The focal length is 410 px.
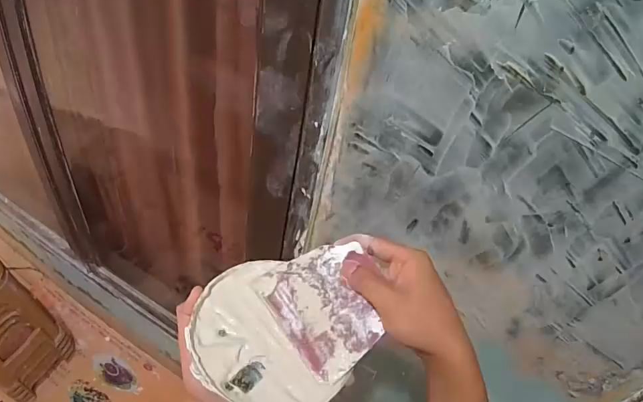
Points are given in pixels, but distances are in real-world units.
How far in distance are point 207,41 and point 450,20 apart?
0.596 metres

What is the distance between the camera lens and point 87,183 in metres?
1.188

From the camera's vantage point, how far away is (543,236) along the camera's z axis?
1.398ft

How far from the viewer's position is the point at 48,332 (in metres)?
1.254

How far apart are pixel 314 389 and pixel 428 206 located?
0.261 m

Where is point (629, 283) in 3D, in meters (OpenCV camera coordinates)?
(0.376, 0.070, 0.387)

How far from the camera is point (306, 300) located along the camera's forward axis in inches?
14.86

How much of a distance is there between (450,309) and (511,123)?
194 millimetres

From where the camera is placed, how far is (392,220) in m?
0.528

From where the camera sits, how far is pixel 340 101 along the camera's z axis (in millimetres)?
465

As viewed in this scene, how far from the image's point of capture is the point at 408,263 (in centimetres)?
35.7

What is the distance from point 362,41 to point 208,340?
33.4 cm

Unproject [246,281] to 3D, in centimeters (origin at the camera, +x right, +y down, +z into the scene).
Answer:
(-7.2, 7.7, 38.7)

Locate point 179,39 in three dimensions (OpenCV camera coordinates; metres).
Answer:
(-0.273, -0.346, 0.773)

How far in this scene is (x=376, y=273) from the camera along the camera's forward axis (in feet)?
1.209

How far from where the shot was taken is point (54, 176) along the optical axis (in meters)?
0.950

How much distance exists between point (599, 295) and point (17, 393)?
5.875 feet
